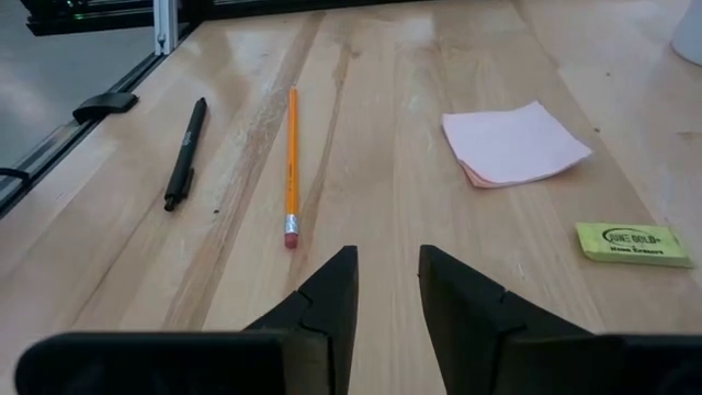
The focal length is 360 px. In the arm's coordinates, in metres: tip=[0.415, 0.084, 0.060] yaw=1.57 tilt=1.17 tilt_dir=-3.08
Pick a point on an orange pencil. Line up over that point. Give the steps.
Orange pencil: at (291, 191)
Spot straight below the gripper: (397, 353)
Error right in the image ≈ -0.060 m
Error up in the image ≈ 0.105 m
Image right, in the arm's axes = (cos(yaw), sin(yaw)) = (cos(1.57), sin(1.57)) = (0.001, 1.000)
Image up, in the arm's axes = (-sin(yaw), cos(yaw)) = (-1.000, 0.001)
Move = error right × image right + error up × image up = -0.060 × (0.001, 1.000) + 0.105 × (-1.000, 0.001) = (-0.105, -0.060) m
New position = tip + move = (0.415, 0.084) + (-0.105, -0.060) = (0.310, 0.024) m
Length of the move = √((-0.105)² + (-0.060)²) = 0.121 m
Already lined up (within 0.02 m)? 0.121 ≥ 0.02, so no
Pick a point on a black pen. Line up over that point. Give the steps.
Black pen: at (183, 171)
Spot straight below the gripper: (397, 353)
Error right in the image ≈ -0.143 m
Error up in the image ≈ 0.132 m
Image right, in the arm's axes = (cos(yaw), sin(yaw)) = (cos(1.57), sin(1.57)) = (0.001, 1.000)
Image up, in the arm's axes = (-sin(yaw), cos(yaw)) = (-1.000, 0.001)
Move = error right × image right + error up × image up = -0.143 × (0.001, 1.000) + 0.132 × (-1.000, 0.001) = (-0.132, -0.143) m
New position = tip + move = (0.415, 0.084) + (-0.132, -0.143) = (0.283, -0.059) m
Length of the move = √((-0.132)² + (-0.143)²) = 0.195 m
Already lined up (within 0.02 m)? 0.195 ≥ 0.02, so no
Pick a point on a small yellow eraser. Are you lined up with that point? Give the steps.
Small yellow eraser: at (644, 245)
Spot straight below the gripper: (397, 353)
Error right in the image ≈ 0.125 m
Error up in the image ≈ 0.043 m
Image right, in the arm's axes = (cos(yaw), sin(yaw)) = (cos(1.57), sin(1.57)) = (0.001, 1.000)
Image up, in the arm's axes = (-sin(yaw), cos(yaw)) = (-1.000, 0.001)
Move = error right × image right + error up × image up = 0.125 × (0.001, 1.000) + 0.043 × (-1.000, 0.001) = (-0.043, 0.125) m
New position = tip + move = (0.415, 0.084) + (-0.043, 0.125) = (0.372, 0.209) m
Length of the move = √((-0.043)² + 0.125²) = 0.132 m
Lined up (within 0.02 m)? 0.132 ≥ 0.02, so no
